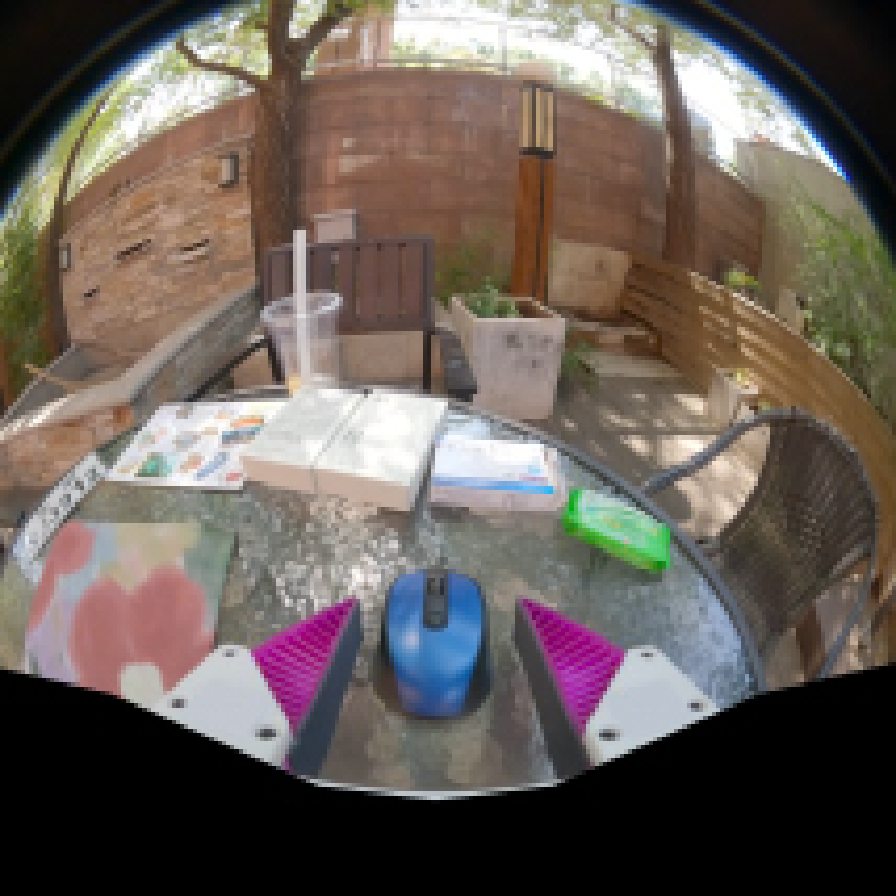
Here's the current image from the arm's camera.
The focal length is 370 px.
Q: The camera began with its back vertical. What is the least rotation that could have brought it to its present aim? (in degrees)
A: 38
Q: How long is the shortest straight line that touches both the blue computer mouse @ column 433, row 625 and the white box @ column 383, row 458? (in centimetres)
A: 7.2
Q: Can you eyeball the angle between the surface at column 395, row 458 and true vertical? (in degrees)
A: 88
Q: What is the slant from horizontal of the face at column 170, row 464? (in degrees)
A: 1
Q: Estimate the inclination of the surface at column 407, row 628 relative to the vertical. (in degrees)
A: 76
